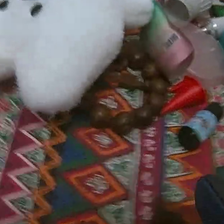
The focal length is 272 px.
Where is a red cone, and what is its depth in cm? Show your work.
Pixel: (186, 96)
Opposite edges: (177, 83), (184, 107)
Size in the image = √((184 - 177)² + (107 - 83)²) = 25 px
Actual size ≈ 2.5 cm
Distance from the camera = focal length · actual size / size in the image = 272 · 2.5 / 25 = 27.2 cm
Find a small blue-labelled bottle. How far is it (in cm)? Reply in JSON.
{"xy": [200, 125], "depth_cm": 23.2}
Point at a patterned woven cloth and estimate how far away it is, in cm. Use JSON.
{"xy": [92, 181], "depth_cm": 20.1}
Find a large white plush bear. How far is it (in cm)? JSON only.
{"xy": [52, 33], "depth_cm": 17.9}
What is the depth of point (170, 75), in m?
0.247
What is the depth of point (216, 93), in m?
0.290
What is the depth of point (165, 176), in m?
0.216
